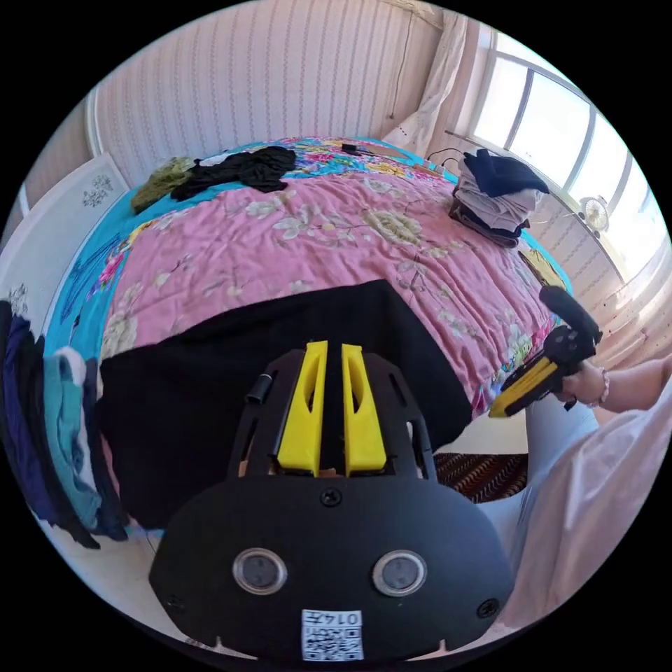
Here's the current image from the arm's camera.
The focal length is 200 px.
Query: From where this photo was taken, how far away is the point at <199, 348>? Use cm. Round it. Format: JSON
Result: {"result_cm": 24}
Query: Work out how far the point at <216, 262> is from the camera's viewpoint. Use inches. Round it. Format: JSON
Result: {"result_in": 14}
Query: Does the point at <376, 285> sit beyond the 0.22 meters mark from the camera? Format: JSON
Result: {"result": true}
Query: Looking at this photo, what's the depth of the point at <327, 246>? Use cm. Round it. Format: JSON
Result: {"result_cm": 42}
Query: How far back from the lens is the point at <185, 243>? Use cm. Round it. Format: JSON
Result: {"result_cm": 39}
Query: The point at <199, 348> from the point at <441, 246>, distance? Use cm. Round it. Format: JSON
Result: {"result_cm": 60}
